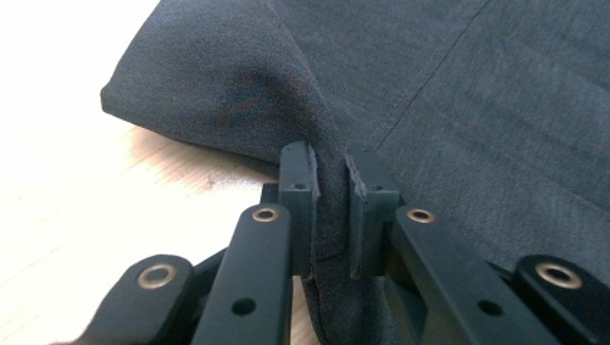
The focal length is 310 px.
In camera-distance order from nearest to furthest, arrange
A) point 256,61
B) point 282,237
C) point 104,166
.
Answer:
point 282,237 → point 256,61 → point 104,166

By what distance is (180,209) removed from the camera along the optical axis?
0.381 feet

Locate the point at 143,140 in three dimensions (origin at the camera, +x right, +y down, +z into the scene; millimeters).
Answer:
(-66, -13, 127)

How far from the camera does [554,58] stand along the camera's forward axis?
0.475 ft

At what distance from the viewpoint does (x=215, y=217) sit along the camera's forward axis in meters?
0.115

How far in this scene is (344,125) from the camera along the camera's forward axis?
115mm

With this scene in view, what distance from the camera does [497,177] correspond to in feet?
0.399

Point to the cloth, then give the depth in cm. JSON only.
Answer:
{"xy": [331, 209], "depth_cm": 9.5}

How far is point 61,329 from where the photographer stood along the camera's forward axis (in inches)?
4.03

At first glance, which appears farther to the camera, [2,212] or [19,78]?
[19,78]

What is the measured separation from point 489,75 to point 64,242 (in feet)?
0.610

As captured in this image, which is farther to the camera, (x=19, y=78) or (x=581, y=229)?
(x=19, y=78)

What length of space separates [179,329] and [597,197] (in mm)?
152

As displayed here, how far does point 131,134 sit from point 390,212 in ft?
0.353

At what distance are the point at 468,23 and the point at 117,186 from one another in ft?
0.561

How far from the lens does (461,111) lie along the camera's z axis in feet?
0.433

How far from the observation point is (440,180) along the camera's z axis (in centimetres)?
11.3

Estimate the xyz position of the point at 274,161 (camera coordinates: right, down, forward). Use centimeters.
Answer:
(-1.0, -0.4, 10.4)
